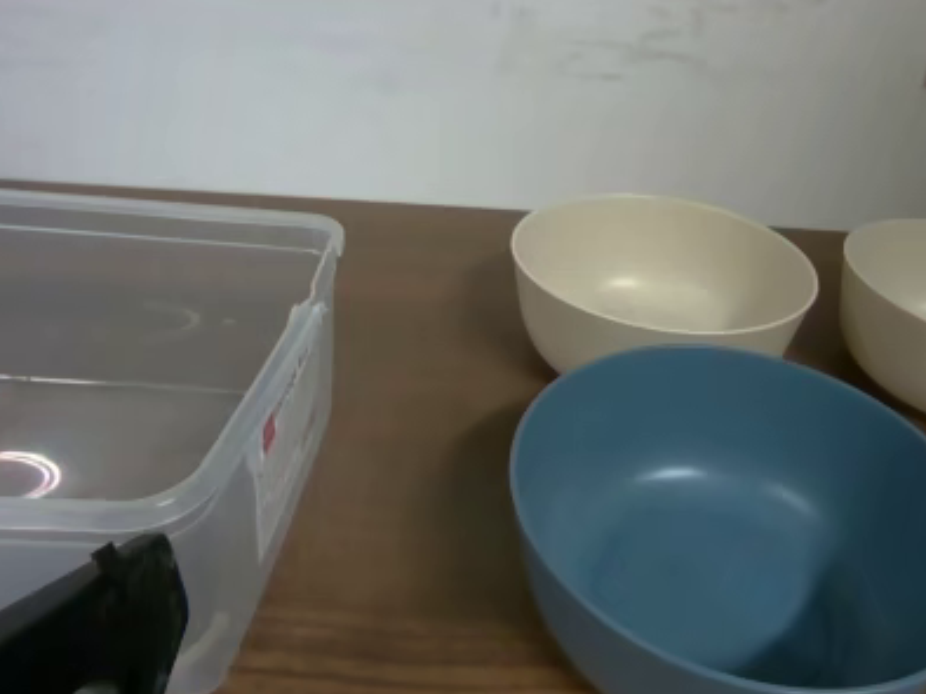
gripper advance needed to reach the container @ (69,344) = 10.0in
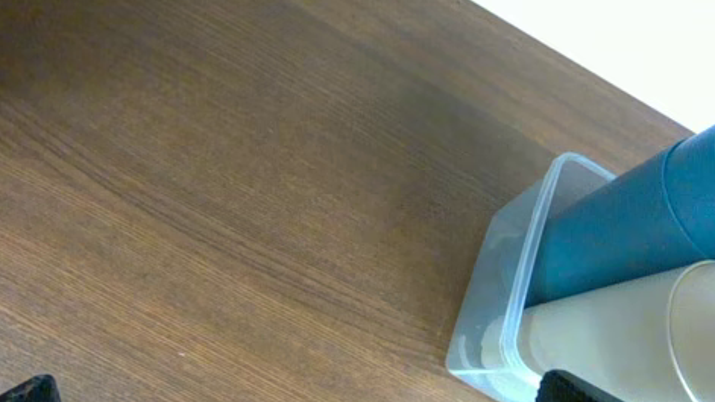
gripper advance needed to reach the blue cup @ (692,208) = 6.8in
